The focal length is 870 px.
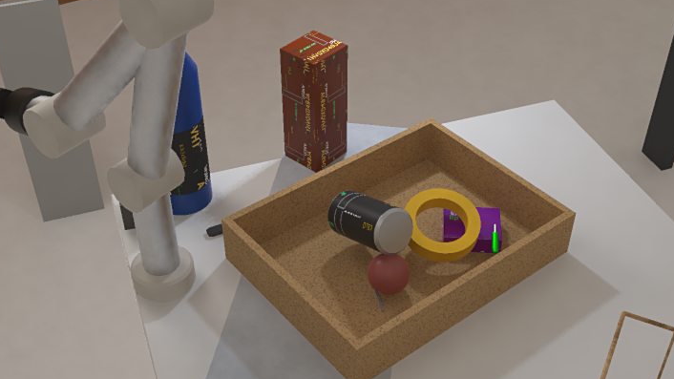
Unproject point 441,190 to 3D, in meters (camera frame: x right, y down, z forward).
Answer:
(0.153, 0.001, 1.274)

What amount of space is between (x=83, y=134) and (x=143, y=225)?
0.487 ft

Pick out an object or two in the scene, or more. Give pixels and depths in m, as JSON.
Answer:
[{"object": "ball", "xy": [389, 274], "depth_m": 1.170}, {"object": "can", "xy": [370, 221], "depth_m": 1.168}, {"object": "box", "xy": [314, 99], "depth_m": 1.331}]

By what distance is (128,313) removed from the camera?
245.0 centimetres

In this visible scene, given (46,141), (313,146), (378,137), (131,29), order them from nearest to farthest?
(131,29), (46,141), (313,146), (378,137)

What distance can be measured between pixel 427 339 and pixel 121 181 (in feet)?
1.445

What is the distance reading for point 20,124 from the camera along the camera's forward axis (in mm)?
1111

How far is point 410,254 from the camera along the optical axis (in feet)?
4.170

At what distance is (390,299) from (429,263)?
0.297 feet

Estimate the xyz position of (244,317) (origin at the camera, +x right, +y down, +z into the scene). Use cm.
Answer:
(-12.5, 17.3, 118.1)

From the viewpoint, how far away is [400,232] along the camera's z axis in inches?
46.40

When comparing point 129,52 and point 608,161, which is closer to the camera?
point 129,52

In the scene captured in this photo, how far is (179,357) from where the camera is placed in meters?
1.129

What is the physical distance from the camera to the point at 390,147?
1367 millimetres

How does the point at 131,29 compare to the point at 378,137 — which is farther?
the point at 378,137

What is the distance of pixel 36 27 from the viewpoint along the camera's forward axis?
2.350 metres

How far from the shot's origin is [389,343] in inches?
42.58

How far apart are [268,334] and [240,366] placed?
62mm
